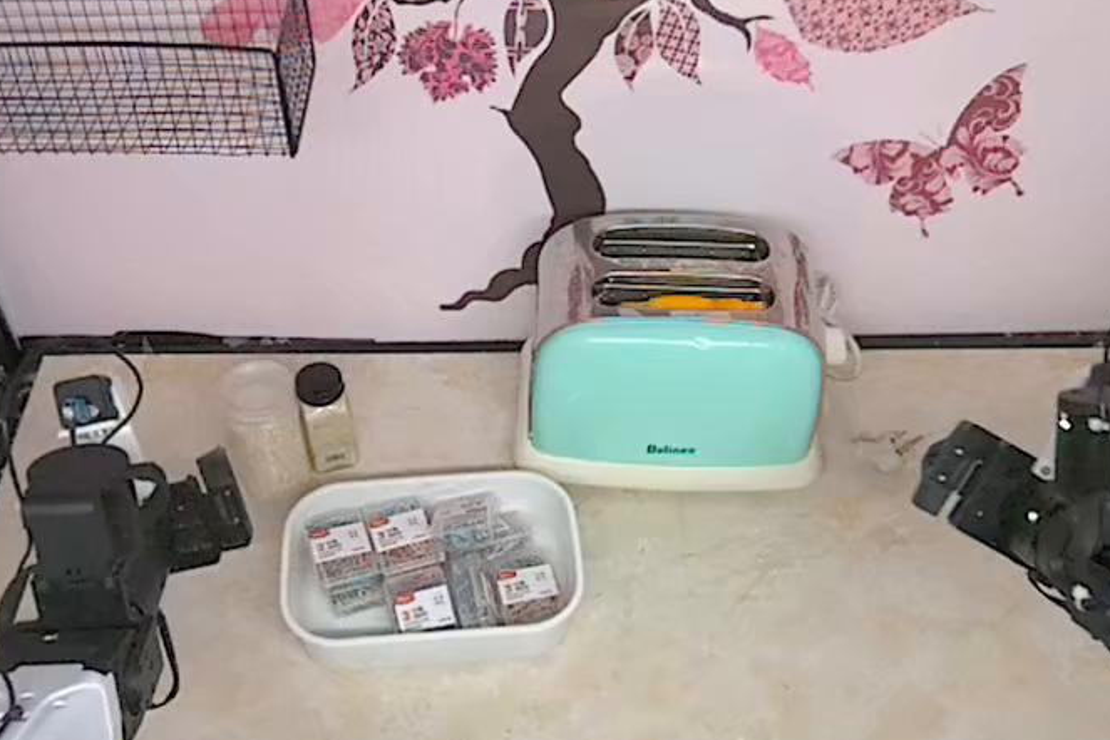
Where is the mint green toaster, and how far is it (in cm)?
(678, 349), 99.5 cm
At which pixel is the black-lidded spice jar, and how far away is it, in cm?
(328, 444), 109.8 cm
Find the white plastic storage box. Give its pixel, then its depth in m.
(419, 568), 1.014 m
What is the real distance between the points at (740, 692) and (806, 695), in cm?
5.4
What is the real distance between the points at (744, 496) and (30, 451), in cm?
68.3
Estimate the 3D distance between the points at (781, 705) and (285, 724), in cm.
40.2
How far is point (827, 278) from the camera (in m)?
1.19
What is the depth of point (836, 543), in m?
1.08
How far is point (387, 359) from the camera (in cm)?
124.6
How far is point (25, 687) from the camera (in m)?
0.61
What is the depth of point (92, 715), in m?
0.61
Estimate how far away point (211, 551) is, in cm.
82.2
